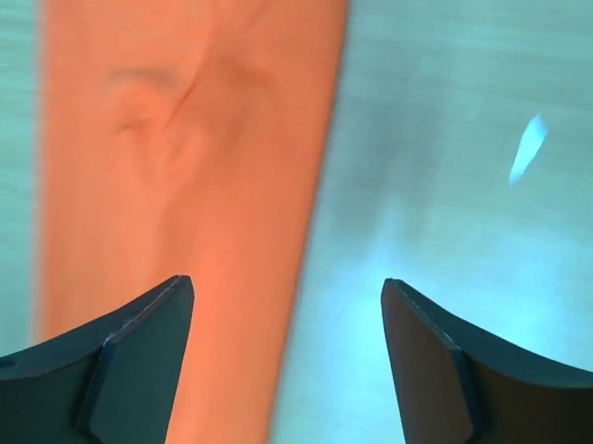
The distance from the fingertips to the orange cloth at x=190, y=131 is 18.3 cm.
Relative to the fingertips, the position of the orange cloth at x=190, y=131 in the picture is higher.
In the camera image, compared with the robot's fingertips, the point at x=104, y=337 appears lower.
